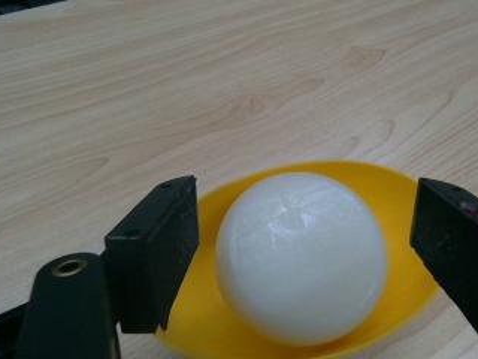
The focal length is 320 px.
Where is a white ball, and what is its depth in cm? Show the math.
Position in the image: (300, 246)
Opposite edges: (217, 258), (386, 258)
Size in pixels = 386 − 217 = 169 px
Real size ≈ 6.1 cm
Distance from the camera = focal length × real size ÷ size in pixels = 320 × 6.1 ÷ 169 = 11.6 cm
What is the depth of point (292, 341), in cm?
11.0
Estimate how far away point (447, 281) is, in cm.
8.4
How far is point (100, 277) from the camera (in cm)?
6.1
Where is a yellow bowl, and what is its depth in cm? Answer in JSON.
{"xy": [208, 332], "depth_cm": 12.4}
